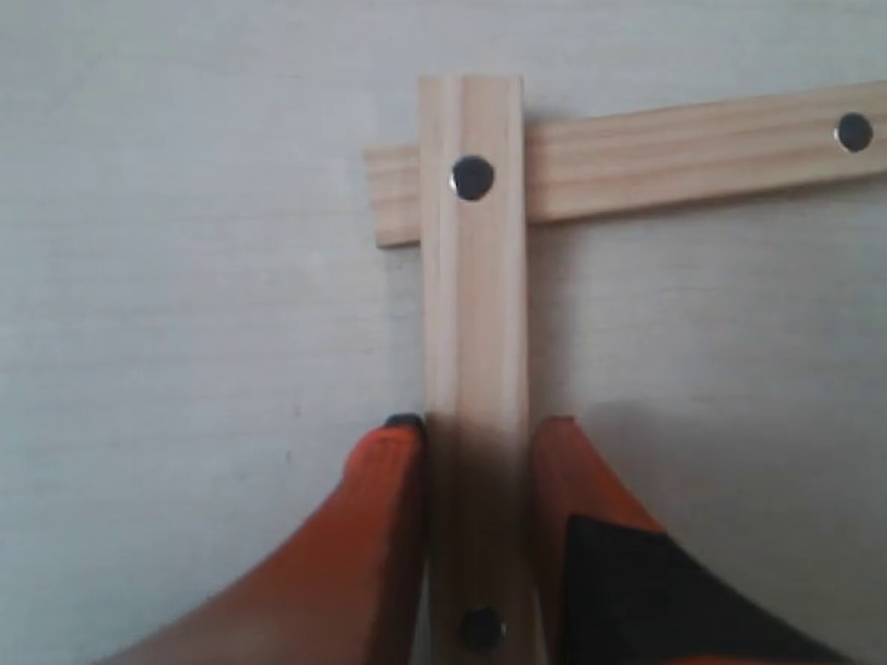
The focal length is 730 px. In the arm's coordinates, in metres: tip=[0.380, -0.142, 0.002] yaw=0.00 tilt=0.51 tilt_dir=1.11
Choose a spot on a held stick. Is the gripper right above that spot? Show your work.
Held stick: pixel (474, 382)
Where the gripper would land: (474, 462)
Gap right in the image ≈ -0.005 m
Gap up in the image ≈ 0.015 m
Image right, in the arm's axes = (cos(yaw), sin(yaw)) = (cos(0.00), sin(0.00)) = (1.000, 0.000)
Image up, in the arm's axes = (-sin(yaw), cos(yaw)) = (0.000, 1.000)
Move = gap right × image right + gap up × image up = -0.005 × (1.000, 0.000) + 0.015 × (0.000, 1.000) = (-0.005, 0.015) m
New position = tip + move = (0.380, -0.142) + (-0.005, 0.015) = (0.375, -0.127) m
Distance to move = √((-0.005)² + 0.015²) = 0.016 m
Lined up (within 0.02 m)? 0.016 < 0.02, so yes
